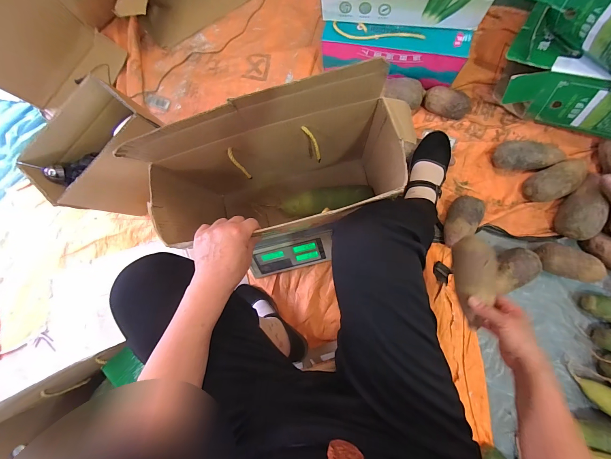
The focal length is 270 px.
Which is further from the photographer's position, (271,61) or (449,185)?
(271,61)

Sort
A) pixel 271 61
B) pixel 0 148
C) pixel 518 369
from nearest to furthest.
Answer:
pixel 518 369 → pixel 271 61 → pixel 0 148

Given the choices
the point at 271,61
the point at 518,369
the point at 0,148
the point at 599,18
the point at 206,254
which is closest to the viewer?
the point at 206,254

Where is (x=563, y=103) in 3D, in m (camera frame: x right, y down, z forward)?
(0.571, -0.280, 0.605)

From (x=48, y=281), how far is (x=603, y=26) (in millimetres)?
1472

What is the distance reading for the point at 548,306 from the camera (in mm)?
666

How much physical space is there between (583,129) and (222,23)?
1030mm

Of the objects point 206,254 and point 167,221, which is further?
point 167,221

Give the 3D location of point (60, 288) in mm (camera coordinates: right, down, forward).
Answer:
(-769, 185, 839)

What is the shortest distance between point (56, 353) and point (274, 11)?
4.077 feet

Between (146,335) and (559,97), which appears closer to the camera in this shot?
(146,335)

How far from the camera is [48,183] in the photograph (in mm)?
587

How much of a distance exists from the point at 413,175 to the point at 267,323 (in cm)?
48.0

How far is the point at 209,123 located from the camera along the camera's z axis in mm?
332

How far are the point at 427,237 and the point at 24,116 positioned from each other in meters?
1.297

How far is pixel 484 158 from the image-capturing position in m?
0.703

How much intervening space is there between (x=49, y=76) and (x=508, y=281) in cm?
144.2

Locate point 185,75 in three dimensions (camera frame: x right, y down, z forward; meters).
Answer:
(-0.383, -0.492, 0.851)

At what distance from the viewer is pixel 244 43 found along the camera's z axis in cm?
82.9

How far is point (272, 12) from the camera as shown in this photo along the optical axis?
0.820 m

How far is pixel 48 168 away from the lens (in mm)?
596

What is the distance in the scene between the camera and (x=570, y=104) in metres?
0.599

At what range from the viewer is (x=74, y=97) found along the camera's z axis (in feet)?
1.922
